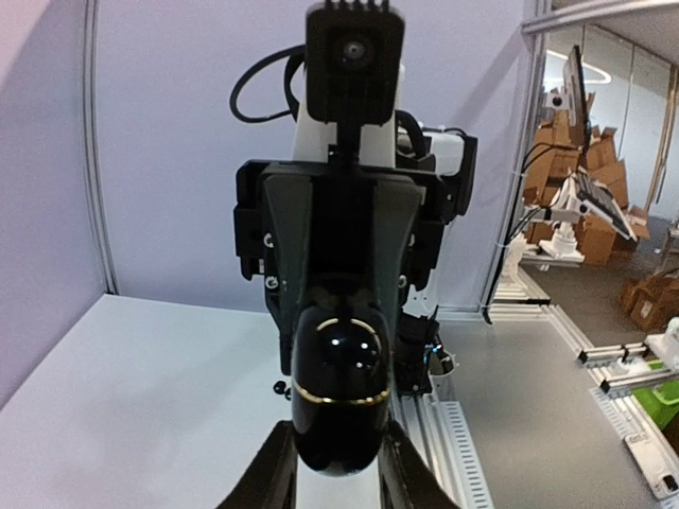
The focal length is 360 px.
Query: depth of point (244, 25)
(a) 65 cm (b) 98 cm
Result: a
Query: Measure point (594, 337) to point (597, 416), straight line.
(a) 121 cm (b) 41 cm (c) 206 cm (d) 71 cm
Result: c
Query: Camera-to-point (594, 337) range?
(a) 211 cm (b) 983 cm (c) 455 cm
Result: a
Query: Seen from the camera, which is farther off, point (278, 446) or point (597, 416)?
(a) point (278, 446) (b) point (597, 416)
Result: b
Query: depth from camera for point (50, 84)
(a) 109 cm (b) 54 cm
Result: b
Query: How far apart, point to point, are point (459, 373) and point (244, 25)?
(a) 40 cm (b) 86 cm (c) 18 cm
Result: b
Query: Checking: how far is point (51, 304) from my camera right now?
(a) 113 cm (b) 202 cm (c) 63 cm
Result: c
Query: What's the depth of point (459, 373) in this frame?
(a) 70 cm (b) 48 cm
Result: a
